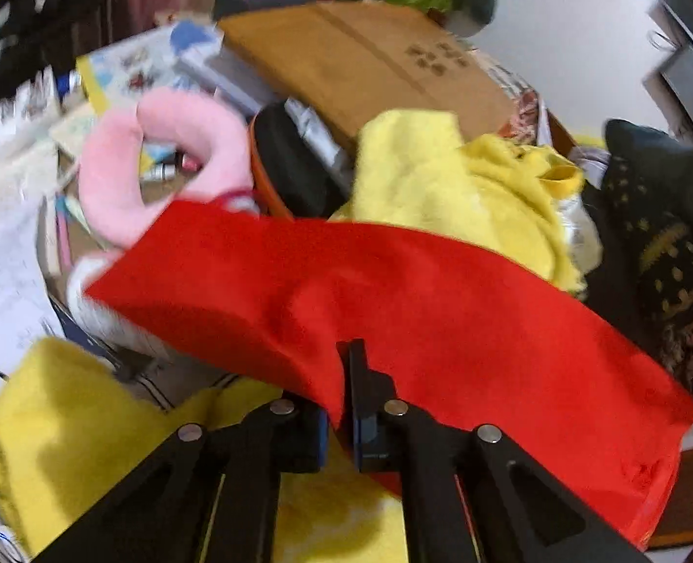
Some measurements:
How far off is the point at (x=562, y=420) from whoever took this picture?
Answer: The point at (x=562, y=420) lies at roughly 10 cm from the camera.
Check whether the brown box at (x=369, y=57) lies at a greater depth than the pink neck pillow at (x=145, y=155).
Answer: yes
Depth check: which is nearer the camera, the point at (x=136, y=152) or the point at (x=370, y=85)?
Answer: The nearer to the camera, of the point at (x=136, y=152) and the point at (x=370, y=85), is the point at (x=136, y=152).
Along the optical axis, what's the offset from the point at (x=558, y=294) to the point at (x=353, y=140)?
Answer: The extra depth of the point at (x=353, y=140) over the point at (x=558, y=294) is 10 cm.
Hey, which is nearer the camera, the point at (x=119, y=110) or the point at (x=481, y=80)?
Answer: Measured from the camera, the closer of the point at (x=119, y=110) and the point at (x=481, y=80) is the point at (x=119, y=110).
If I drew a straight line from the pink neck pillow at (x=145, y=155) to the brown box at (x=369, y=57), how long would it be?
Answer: A string stretched from the pink neck pillow at (x=145, y=155) to the brown box at (x=369, y=57) would measure 28 cm.
